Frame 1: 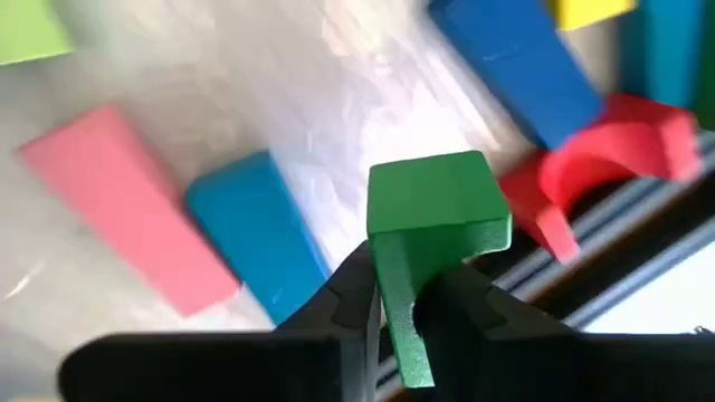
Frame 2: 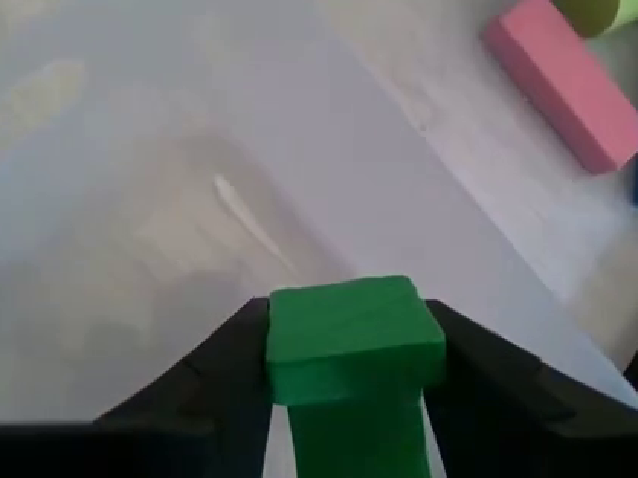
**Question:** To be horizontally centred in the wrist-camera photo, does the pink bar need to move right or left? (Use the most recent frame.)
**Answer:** Left

